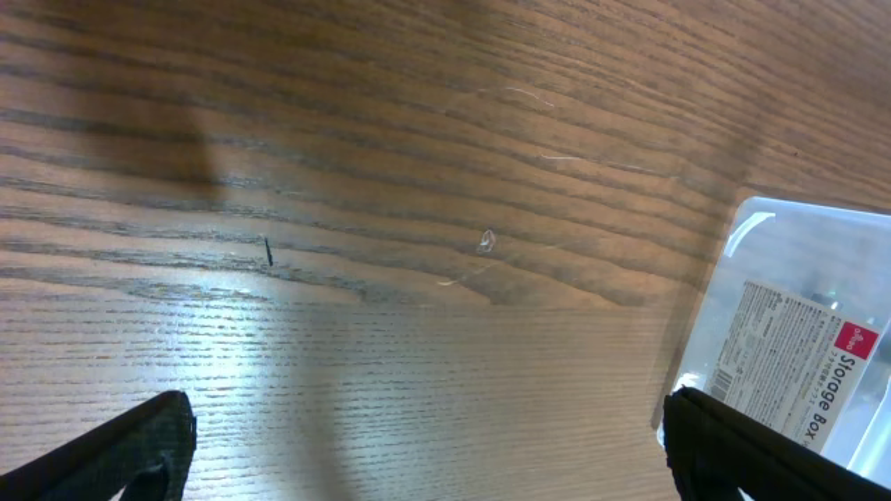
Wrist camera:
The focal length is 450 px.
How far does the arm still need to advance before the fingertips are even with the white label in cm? 9.2 centimeters
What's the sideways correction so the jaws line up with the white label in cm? Right 15.9 centimeters
